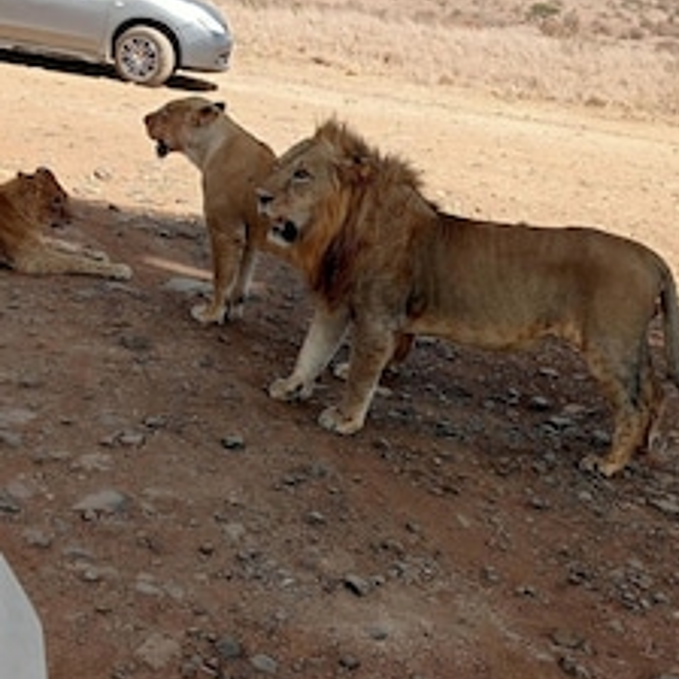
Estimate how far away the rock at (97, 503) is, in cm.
493.8
